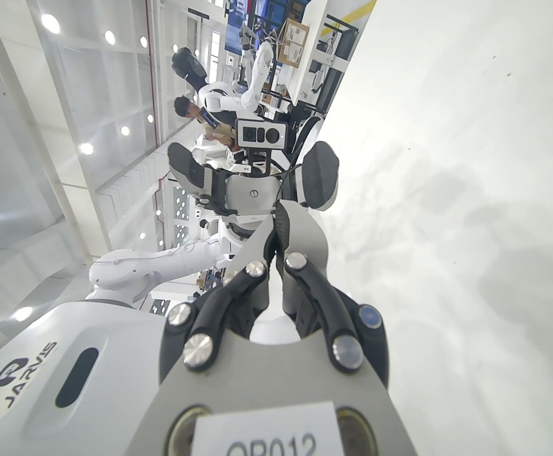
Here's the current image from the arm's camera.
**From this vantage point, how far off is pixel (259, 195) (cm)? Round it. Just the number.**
22

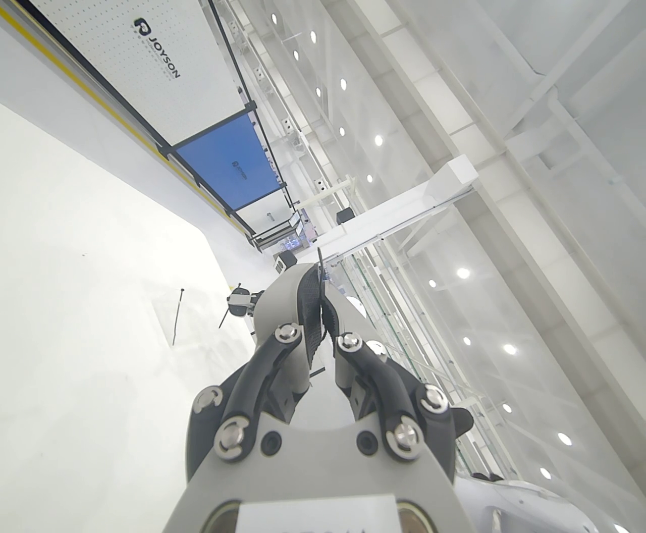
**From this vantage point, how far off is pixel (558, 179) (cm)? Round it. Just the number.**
226

